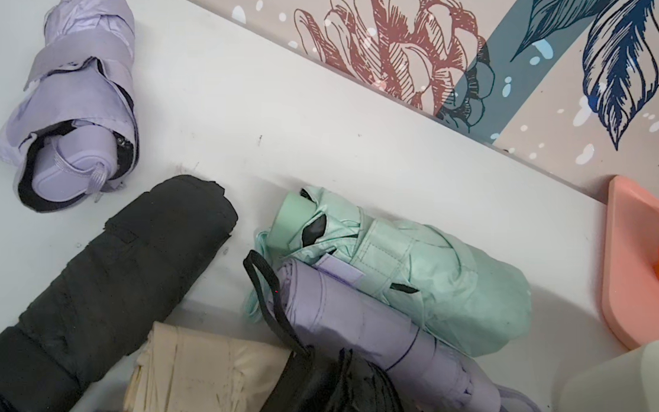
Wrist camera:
Operator: What's the 3D distance the pink tray near x=627, y=294 to the point at x=509, y=301?
(1) 65 centimeters (2) 27 centimeters (3) 101 centimeters (4) 42 centimeters
Robot: 2
Operator: What's the 3D distance the point at x=72, y=295 to the point at x=283, y=183?
(1) 12 centimeters (2) 19 centimeters (3) 30 centimeters (4) 8 centimeters
Robot: 2
Operator: What's the 3D distance the point at x=626, y=42 to the point at x=474, y=320?
(1) 24 centimeters (2) 63 centimeters (3) 39 centimeters (4) 15 centimeters
Robot: 3
Operator: What's the 3D distance the point at x=303, y=101 to the point at x=427, y=189?
(1) 16 centimeters (2) 27 centimeters (3) 81 centimeters (4) 47 centimeters
Robot: 1
